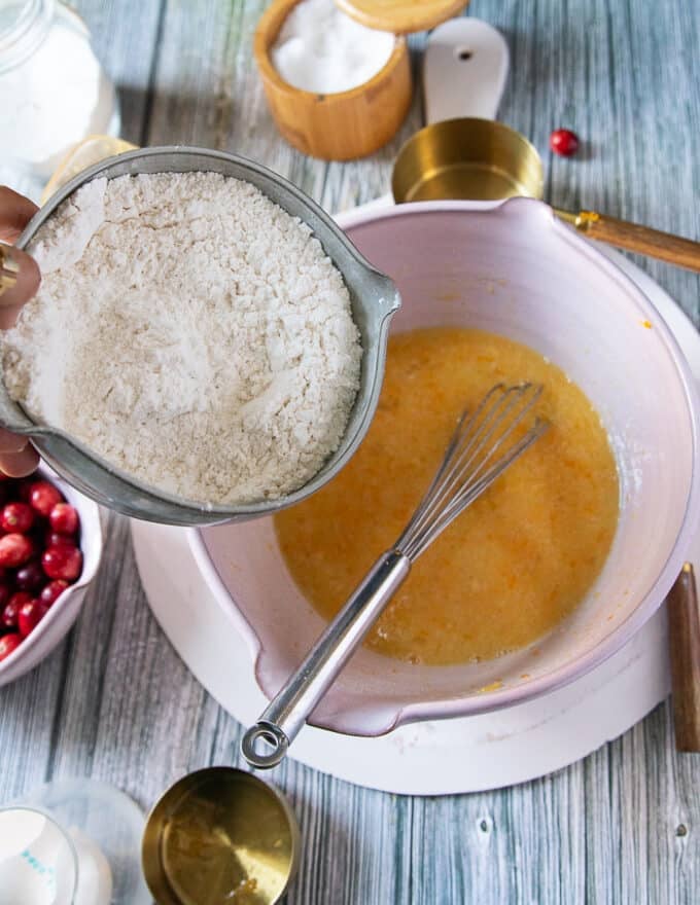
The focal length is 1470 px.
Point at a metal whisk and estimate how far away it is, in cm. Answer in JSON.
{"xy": [392, 569], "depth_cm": 67.0}
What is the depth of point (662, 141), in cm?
85.7
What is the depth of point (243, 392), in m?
0.630
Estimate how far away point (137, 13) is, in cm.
92.6
